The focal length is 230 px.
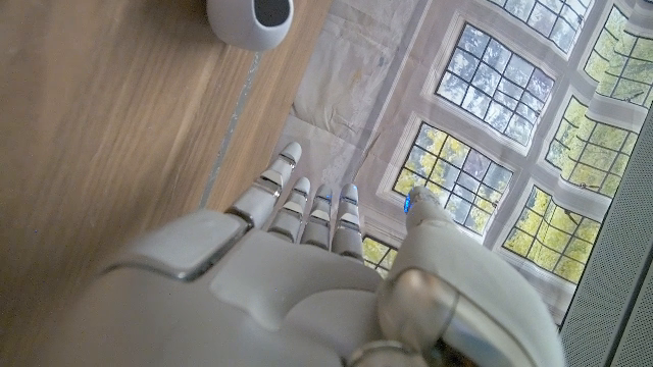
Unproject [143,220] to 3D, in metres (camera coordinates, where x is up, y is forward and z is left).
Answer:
(-0.022, 0.182, 0.150)

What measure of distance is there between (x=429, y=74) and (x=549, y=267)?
0.602 m

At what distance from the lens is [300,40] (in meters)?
0.398

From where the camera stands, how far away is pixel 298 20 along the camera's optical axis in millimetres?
353

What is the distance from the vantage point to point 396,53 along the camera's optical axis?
0.521 m

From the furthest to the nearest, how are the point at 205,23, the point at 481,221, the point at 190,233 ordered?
1. the point at 481,221
2. the point at 205,23
3. the point at 190,233

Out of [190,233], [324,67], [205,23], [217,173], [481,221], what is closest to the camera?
[190,233]

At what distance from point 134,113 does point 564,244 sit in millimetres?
929

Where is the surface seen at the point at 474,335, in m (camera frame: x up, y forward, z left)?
(-0.028, 0.047, -0.030)

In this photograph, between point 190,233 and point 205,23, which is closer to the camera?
point 190,233

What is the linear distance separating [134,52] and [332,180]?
0.423 m

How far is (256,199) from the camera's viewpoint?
109 mm

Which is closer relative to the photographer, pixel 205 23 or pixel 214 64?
pixel 205 23

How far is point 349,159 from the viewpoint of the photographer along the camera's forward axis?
1.736 ft

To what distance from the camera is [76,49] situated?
98mm

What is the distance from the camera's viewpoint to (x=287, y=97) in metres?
0.458

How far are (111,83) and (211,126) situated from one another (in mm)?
110

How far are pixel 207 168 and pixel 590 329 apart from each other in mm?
1644

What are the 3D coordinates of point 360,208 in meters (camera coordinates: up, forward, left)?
(-0.037, 0.537, -0.071)

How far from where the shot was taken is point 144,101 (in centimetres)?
14.1

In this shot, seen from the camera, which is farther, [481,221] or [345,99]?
[481,221]

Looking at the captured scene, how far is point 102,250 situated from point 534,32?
0.840 m

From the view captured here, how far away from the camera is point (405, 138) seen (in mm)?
530
